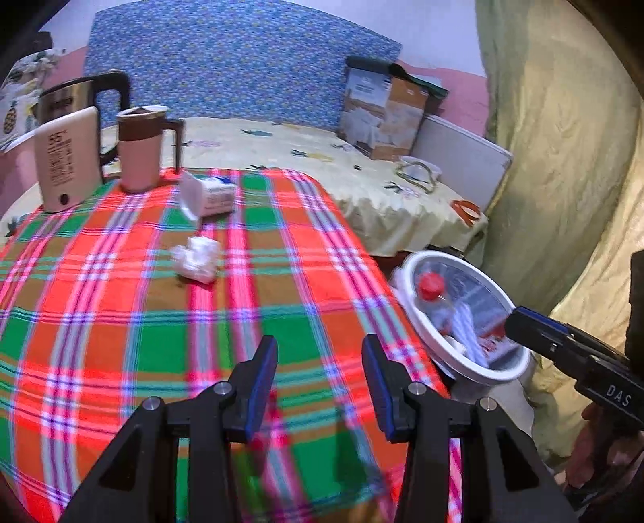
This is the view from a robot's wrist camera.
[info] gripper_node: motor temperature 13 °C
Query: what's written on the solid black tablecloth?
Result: the tablecloth isn't black, it's colorful plaid
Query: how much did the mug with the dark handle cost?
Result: can't tell from the photo
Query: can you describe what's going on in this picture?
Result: a table with a bright plaid cloth sits in front of a bed, with a mug, a small white box and a crumpled white wad on it. black gripper jaws reach in from the bottom, and a second gripper with a hand near it is on the right. there's also a full trash bin beside the table and a cardboard box at the back.
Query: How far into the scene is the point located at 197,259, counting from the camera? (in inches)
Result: 7.9
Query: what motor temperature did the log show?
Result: the log showed a motor temperature of 13 °c.
